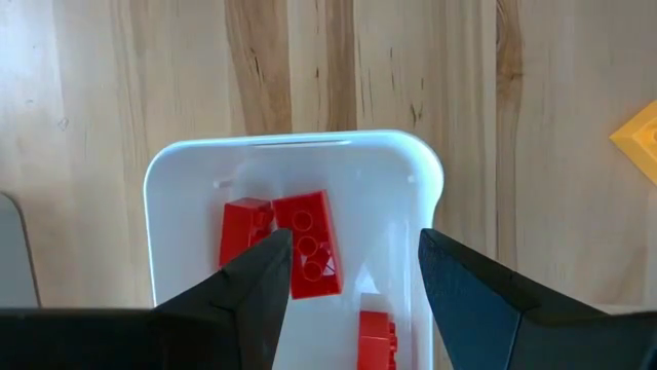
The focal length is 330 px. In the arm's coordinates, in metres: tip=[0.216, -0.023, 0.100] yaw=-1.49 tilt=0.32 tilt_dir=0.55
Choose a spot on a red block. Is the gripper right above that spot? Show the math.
Red block: at (302, 211)
Going straight down, the gripper lands at: (372, 205)
Error right in the image: about -0.043 m
Error up in the image: about -0.002 m
Image right, in the arm's axes = (cos(yaw), sin(yaw)) = (cos(-1.49), sin(-1.49)) = (0.081, -0.997)
Image up, in the arm's axes = (-sin(yaw), cos(yaw)) = (0.997, 0.081)
Move = error right * image right + error up * image up = -0.043 * (0.081, -0.997) + (-0.002) * (0.997, 0.081) = (-0.005, 0.043) m
Target = tip + move = (0.216, -0.023) + (-0.005, 0.043) = (0.211, 0.020) m
Distance to move = sqrt((-0.005)^2 + 0.043^2) = 0.043 m
Lined up (within 0.02 m)? 0.043 >= 0.02, so no
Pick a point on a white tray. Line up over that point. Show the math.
White tray: at (375, 168)
Going straight down, the gripper lands at: (372, 205)
Error right in the image: about 0.001 m
Error up in the image: about 0.025 m
Image right, in the arm's axes = (cos(yaw), sin(yaw)) = (cos(-1.49), sin(-1.49)) = (0.081, -0.997)
Image up, in the arm's axes = (-sin(yaw), cos(yaw)) = (0.997, 0.081)
Move = error right * image right + error up * image up = 0.001 * (0.081, -0.997) + 0.025 * (0.997, 0.081) = (0.025, 0.001) m
Target = tip + move = (0.216, -0.023) + (0.025, 0.001) = (0.241, -0.022) m
Distance to move = sqrt(0.025^2 + 0.001^2) = 0.025 m
Lined up already (within 0.02 m)? 0.025 >= 0.02, so no
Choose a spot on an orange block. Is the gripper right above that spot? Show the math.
Orange block: at (634, 138)
Going straight down, the gripper lands at: (372, 205)
Error right in the image: about 0.150 m
Error up in the image: about 0.042 m
Image right, in the arm's axes = (cos(yaw), sin(yaw)) = (cos(-1.49), sin(-1.49)) = (0.081, -0.997)
Image up, in the arm's axes = (-sin(yaw), cos(yaw)) = (0.997, 0.081)
Move = error right * image right + error up * image up = 0.150 * (0.081, -0.997) + 0.042 * (0.997, 0.081) = (0.054, -0.146) m
Target = tip + move = (0.216, -0.023) + (0.054, -0.146) = (0.270, -0.169) m
Distance to move = sqrt(0.054^2 + (-0.146)^2) = 0.156 m
Lined up (within 0.02 m)? 0.156 >= 0.02, so no
